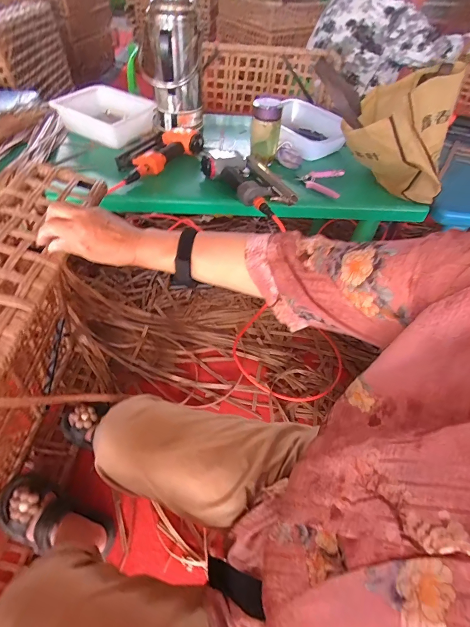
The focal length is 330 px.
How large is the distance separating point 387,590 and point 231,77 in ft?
5.10

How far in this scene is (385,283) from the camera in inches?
11.17

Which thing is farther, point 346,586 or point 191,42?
point 191,42

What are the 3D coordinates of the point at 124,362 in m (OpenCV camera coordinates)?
(-0.337, 0.147, 0.993)

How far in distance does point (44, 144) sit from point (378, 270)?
98.9 cm

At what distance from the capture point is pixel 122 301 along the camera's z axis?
1145 millimetres

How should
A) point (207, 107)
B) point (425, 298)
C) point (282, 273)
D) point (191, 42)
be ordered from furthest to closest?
point (207, 107) → point (191, 42) → point (282, 273) → point (425, 298)

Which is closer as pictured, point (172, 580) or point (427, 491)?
point (427, 491)

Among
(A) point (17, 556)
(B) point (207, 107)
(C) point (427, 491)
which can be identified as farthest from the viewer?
(B) point (207, 107)

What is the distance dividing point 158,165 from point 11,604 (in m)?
0.84

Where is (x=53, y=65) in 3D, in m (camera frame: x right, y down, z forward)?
(-0.894, -1.224, 1.577)

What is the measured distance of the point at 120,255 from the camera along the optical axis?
0.44 meters

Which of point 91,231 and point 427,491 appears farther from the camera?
point 91,231

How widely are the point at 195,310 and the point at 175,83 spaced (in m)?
0.68

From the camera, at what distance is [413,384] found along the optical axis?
0.843ft

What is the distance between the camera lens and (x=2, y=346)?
35.4 centimetres

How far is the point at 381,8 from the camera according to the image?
1.54 m

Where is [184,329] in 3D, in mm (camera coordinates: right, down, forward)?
(-172, 54, 1110)

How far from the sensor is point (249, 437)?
0.46 meters

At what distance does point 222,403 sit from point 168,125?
2.808ft

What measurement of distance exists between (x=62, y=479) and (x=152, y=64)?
1.11 m

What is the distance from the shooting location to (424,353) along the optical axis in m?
0.25

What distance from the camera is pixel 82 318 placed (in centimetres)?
104.4
